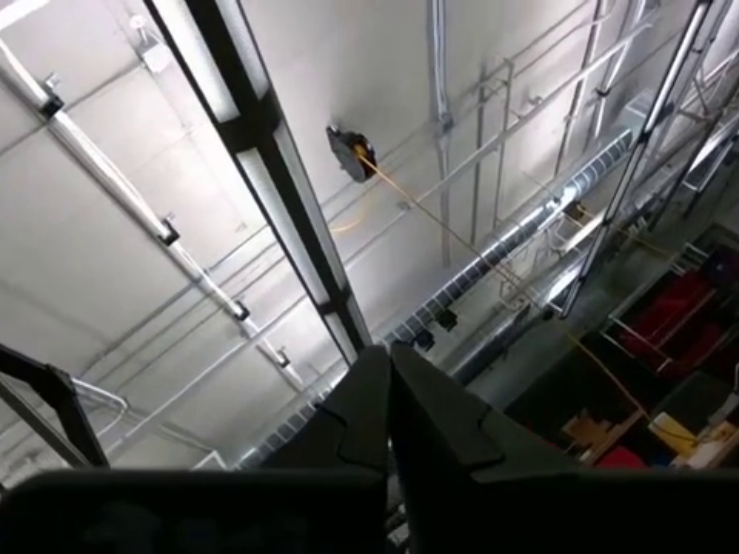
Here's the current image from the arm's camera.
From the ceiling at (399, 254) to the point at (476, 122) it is 1.1 m.
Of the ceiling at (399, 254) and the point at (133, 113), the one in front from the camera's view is the point at (133, 113).
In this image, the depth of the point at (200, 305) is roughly 3.0 m.
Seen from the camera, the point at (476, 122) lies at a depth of 3.5 m.
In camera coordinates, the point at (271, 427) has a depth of 4.5 m.
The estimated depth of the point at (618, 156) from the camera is 4.7 m.
